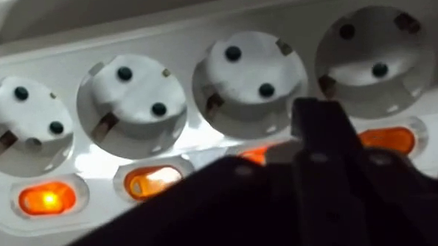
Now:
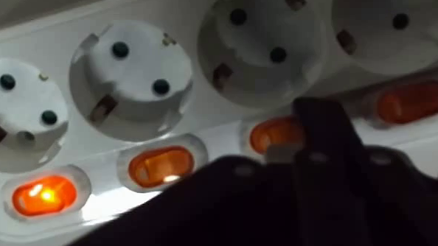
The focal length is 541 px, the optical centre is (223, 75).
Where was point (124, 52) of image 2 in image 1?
[128, 76]
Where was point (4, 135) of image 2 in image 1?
[15, 140]
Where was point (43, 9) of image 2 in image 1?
[58, 27]
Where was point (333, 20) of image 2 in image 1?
[316, 66]
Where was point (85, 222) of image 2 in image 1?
[85, 223]
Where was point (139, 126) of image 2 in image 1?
[137, 143]
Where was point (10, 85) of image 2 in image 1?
[23, 96]
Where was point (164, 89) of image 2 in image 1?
[161, 111]
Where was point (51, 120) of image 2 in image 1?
[58, 130]
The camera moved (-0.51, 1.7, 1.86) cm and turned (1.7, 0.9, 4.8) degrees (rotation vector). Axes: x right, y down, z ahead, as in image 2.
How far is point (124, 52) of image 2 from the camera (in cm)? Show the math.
Match in image 1: (128, 76)
Lens distortion: small
Without the rotation = (128, 76) rotated by (-1.7, -0.9, -4.8) degrees = (120, 100)
Parallax in y = 100 - 52 = 48 px
Pixels from centre = 100 - 75 = 25 px
Depth = (focal length * move down - pixels from centre * move ahead) / parallax = (541 * 1.7 - 25 * 1.86) / 48 = (919.7 - 46.5) / 48 = 873.2 / 48 = 18.2 cm
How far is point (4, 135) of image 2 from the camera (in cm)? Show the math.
Match in image 1: (15, 140)
Lens distortion: small
Without the rotation = (15, 140) rotated by (-1.7, -0.9, -4.8) degrees = (11, 175)
Parallax in y = 175 - 135 = 40 px
Pixels from centre = 175 - 75 = 100 px
Depth = (focal length * move down - pixels from centre * move ahead) / parallax = (541 * 1.7 - 100 * 1.86) / 40 = (919.7 - 186) / 40 = 733.7 / 40 = 18.3 cm
